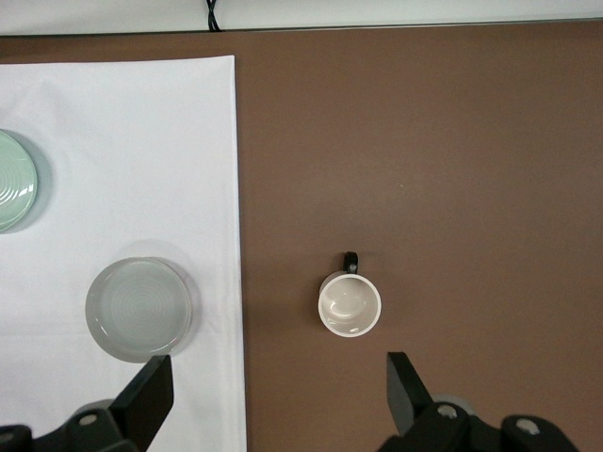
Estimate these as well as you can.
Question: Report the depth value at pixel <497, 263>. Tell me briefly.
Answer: Maybe 62.9 cm.

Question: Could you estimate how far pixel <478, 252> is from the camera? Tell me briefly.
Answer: About 63.0 cm.

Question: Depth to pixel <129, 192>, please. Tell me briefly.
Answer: Maybe 64.6 cm.

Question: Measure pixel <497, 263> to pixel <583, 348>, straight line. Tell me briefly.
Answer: Looks like 20.9 cm.

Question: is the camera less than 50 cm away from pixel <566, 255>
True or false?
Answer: false

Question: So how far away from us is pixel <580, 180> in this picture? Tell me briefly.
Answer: 62.6 cm.

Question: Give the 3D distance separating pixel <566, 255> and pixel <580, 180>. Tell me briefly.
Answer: 13.3 cm or so.

